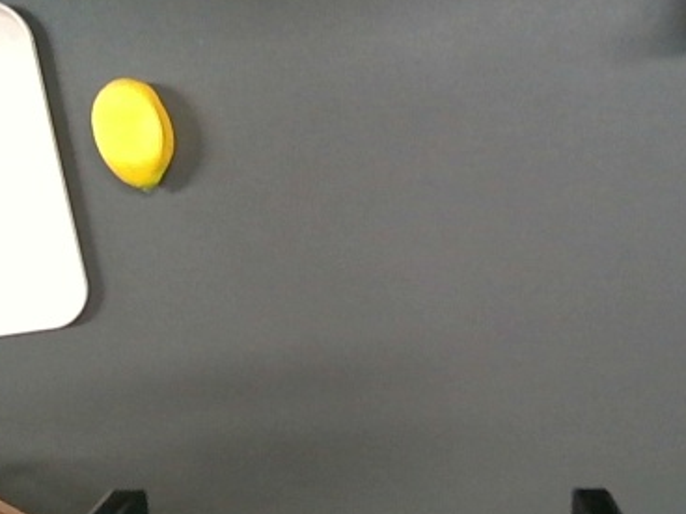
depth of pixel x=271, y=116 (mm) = 592
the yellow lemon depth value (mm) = 569
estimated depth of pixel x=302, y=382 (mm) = 627
